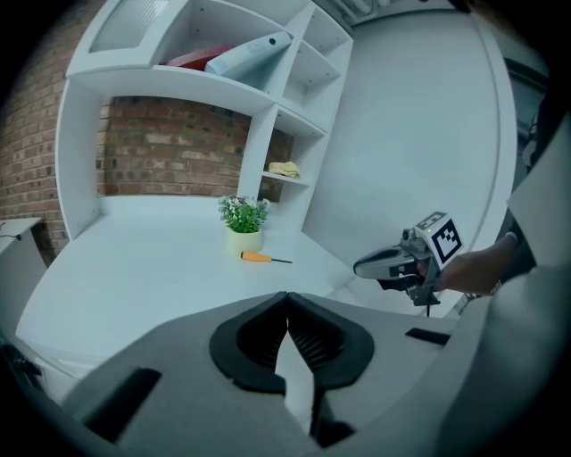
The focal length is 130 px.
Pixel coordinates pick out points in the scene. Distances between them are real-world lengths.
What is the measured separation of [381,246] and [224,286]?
776mm

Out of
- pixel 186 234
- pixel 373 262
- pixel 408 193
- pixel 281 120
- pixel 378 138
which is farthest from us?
pixel 378 138

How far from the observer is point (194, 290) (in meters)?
0.254

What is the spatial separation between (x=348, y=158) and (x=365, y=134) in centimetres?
19.3

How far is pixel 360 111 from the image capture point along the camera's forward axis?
2.193 ft

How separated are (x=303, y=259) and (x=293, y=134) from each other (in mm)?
637

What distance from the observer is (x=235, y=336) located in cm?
4.6

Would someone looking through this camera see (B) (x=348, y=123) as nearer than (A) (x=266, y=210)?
No

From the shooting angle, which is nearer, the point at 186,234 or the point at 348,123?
the point at 186,234

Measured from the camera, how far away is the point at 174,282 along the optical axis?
24.9cm

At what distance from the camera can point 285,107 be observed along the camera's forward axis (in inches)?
15.37

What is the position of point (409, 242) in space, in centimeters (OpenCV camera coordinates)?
(22.8, 3.0, 19.3)

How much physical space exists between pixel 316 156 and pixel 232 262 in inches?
22.76

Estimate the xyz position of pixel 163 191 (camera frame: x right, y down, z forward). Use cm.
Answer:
(-59.7, -16.9, 51.9)

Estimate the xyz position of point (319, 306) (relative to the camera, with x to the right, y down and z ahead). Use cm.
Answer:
(2.1, 5.0, 7.4)

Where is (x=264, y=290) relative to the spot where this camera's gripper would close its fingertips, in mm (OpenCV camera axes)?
(-60, 110, 208)

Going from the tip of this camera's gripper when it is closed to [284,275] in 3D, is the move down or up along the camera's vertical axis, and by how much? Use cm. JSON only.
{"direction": "down", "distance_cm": 9.5}

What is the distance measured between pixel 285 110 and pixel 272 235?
1.644ft

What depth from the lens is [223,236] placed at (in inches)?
19.20

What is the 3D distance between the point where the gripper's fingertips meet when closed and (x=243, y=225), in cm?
31.9

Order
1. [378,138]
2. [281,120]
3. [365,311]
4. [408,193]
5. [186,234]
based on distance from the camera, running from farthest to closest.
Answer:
[378,138] > [408,193] > [281,120] > [186,234] > [365,311]

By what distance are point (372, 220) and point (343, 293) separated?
46.3 cm

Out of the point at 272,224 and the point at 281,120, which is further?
the point at 272,224

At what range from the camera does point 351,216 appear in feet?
2.644

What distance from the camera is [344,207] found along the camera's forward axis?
2.770 ft

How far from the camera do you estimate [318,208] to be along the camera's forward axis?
102.0 cm

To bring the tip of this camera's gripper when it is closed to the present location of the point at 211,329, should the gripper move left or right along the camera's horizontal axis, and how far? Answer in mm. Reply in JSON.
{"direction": "left", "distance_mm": 43}
